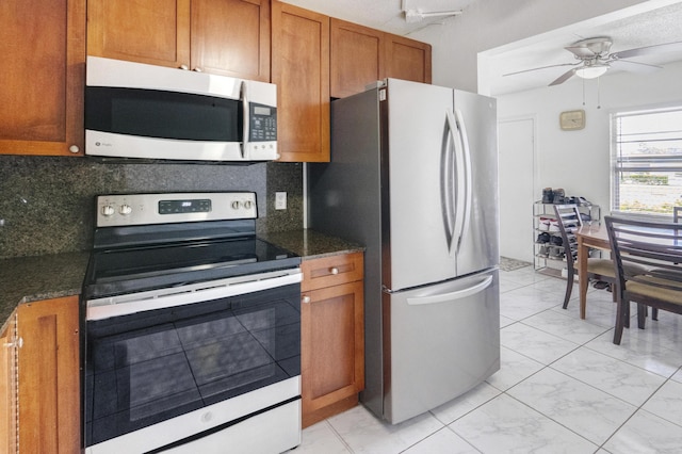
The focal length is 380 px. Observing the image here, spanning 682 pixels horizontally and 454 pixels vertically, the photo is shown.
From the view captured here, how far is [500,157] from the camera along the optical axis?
5.48 metres

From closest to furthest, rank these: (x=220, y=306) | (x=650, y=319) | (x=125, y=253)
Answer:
(x=220, y=306) → (x=125, y=253) → (x=650, y=319)

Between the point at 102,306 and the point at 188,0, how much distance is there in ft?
4.57

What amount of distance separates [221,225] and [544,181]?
4501 millimetres

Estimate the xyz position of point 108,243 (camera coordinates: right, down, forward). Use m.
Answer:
(-1.11, 0.08, 1.79)

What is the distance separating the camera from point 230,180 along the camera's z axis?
7.04ft

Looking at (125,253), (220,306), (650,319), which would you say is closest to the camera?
(220,306)

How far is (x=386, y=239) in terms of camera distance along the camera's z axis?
1796mm

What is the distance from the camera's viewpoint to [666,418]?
6.28ft

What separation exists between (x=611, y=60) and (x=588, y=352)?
2.35m

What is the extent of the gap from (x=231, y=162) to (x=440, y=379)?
5.26ft

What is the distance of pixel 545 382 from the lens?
2266mm

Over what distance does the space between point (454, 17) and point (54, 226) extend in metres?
2.54

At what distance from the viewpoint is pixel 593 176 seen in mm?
4516

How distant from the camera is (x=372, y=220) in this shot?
1.87 metres

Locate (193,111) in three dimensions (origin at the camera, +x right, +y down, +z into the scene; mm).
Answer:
(-666, -522, 1694)

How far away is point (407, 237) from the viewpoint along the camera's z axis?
181 cm

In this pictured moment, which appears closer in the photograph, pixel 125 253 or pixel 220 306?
pixel 220 306

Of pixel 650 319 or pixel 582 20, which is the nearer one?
pixel 582 20

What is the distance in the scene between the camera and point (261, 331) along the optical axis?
1600 millimetres

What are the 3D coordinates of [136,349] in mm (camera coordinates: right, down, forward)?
(-726, 434, 1336)

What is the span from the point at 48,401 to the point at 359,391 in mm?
1354

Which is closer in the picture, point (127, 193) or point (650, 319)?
point (127, 193)
